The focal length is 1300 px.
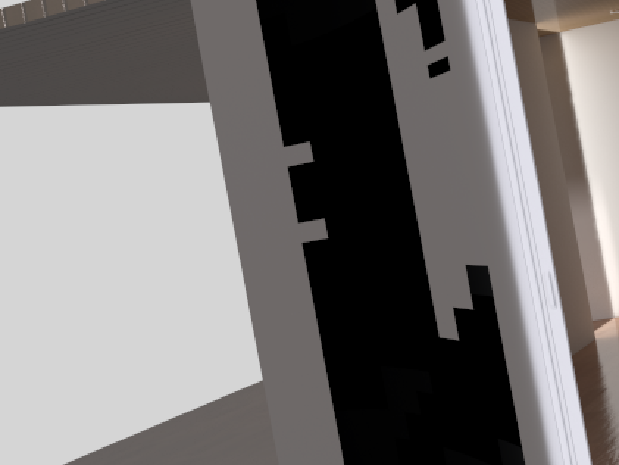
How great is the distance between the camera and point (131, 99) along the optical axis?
36.4 ft

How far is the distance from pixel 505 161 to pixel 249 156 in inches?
49.8

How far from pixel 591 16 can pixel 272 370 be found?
601cm

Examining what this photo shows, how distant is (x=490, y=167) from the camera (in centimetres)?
563

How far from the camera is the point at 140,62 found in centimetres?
891

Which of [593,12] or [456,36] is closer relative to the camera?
[456,36]

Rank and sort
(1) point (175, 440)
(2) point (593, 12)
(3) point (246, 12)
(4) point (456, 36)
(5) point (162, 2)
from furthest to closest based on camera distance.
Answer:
(2) point (593, 12), (1) point (175, 440), (5) point (162, 2), (3) point (246, 12), (4) point (456, 36)

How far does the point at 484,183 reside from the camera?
5.65m

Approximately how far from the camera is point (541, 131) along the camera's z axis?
34.2 feet

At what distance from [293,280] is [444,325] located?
776mm

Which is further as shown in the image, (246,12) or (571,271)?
(571,271)

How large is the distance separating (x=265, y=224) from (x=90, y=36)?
1.95 meters

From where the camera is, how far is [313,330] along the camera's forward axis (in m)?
6.11

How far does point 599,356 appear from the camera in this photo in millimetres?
9819

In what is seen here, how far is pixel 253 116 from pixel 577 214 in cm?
648

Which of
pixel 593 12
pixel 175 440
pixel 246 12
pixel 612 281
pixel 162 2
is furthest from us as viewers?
pixel 612 281

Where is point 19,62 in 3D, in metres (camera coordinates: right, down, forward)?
(-1.71, -1.02, 7.98)

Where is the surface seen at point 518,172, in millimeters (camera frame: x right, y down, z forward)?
(903, -257, 5594)

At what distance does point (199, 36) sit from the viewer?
6230 millimetres

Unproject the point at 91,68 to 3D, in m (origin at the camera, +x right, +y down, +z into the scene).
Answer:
(-1.43, -1.08, 8.79)

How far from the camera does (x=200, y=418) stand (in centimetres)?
1094

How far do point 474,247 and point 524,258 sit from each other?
0.23 meters

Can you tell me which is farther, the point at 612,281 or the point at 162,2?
the point at 612,281
